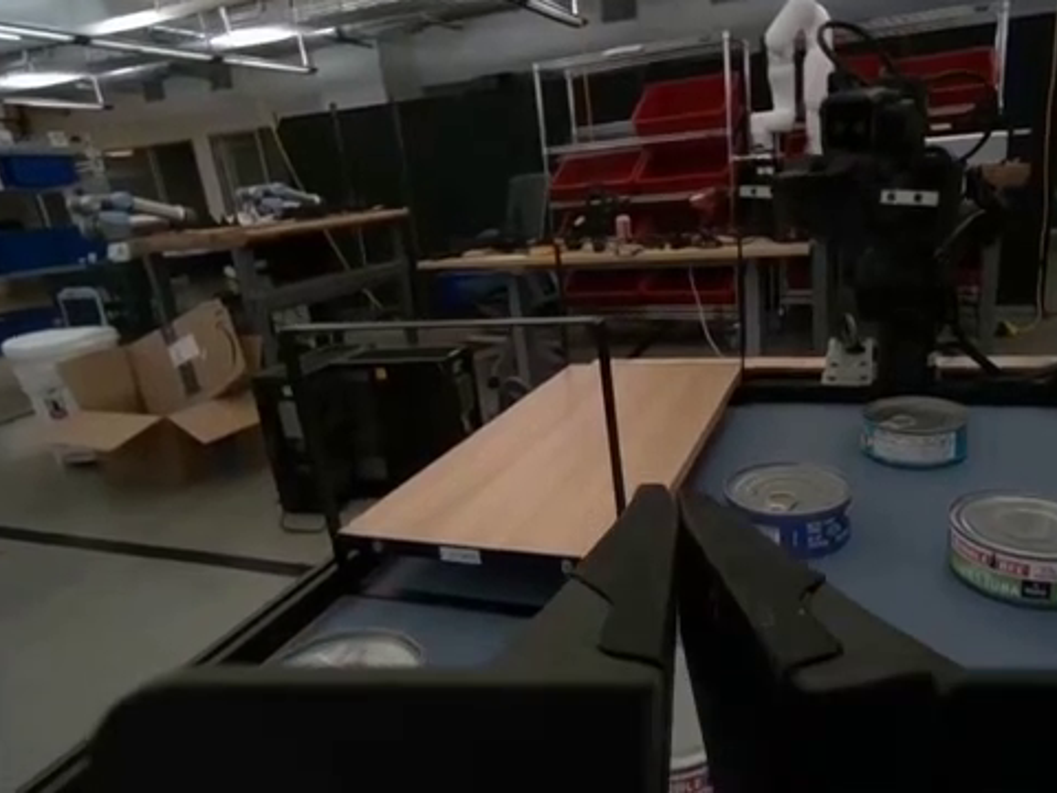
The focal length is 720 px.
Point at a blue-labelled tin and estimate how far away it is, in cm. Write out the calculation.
Pixel: (914, 426)
Edge pixels: (862, 432), (965, 432)
Size in the image = 965 - 862 = 103 px
True size ≈ 7.7 cm
Distance from the camera = focal length × true size / size in the image = 720 × 7.7 / 103 = 53.8 cm
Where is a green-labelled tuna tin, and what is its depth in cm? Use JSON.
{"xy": [1027, 553], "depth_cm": 38.1}
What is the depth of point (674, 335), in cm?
373.6
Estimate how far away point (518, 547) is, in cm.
41.6
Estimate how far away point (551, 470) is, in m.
0.520
